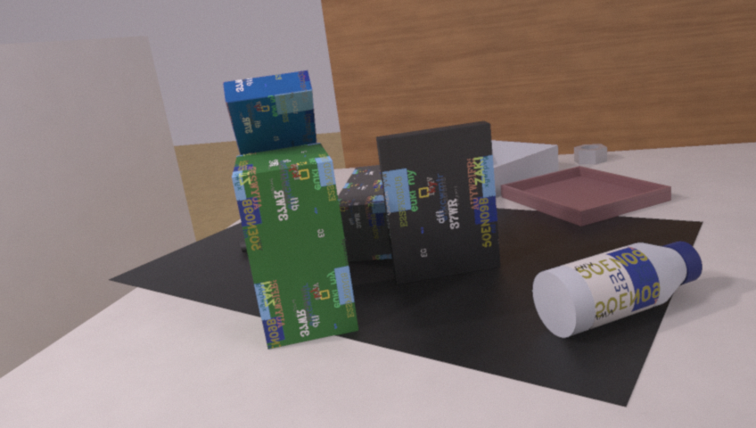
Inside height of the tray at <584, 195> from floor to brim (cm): 1.2 centimeters
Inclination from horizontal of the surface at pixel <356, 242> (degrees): 90 deg
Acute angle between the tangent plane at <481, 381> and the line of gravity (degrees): 90 deg
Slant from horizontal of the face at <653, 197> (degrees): 89 deg
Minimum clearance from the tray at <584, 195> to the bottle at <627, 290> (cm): 14.4 centimeters
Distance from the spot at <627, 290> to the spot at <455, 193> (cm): 15.9 centimeters
